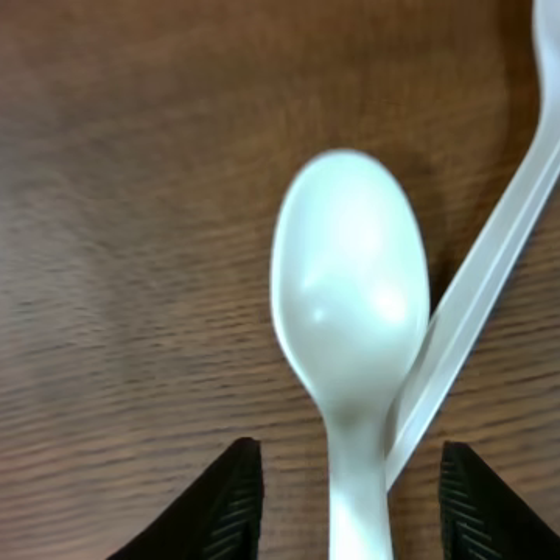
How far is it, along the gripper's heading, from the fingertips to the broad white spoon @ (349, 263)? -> 25 mm more.
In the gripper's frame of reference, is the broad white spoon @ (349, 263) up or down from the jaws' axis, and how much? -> It's 30 mm up in the gripper's frame.
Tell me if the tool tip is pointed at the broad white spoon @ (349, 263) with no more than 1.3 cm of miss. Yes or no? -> No
